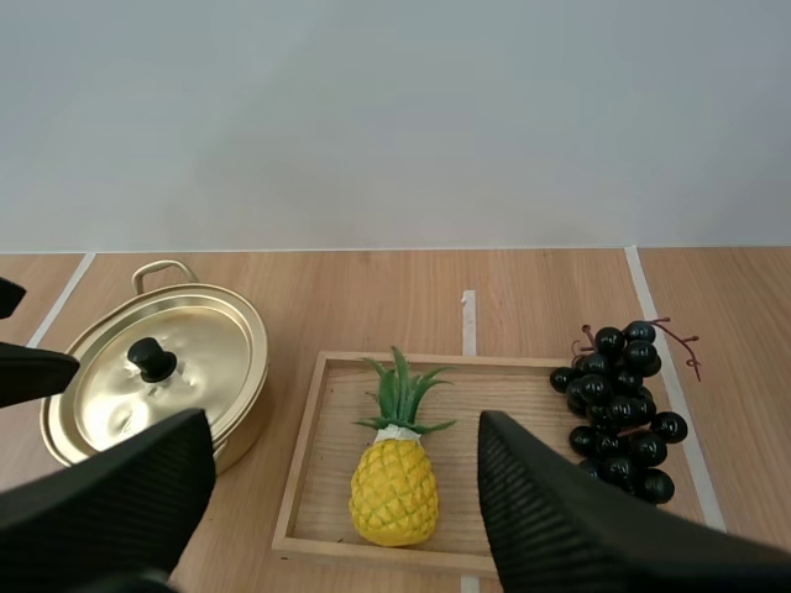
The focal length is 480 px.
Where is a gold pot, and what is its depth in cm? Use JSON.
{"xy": [182, 346], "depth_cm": 37.5}
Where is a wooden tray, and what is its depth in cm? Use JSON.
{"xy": [314, 528], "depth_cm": 34.0}
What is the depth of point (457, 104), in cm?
38.7
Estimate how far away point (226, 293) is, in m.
0.407
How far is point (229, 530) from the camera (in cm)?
35.3
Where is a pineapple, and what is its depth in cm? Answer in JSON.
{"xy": [393, 503], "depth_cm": 29.1}
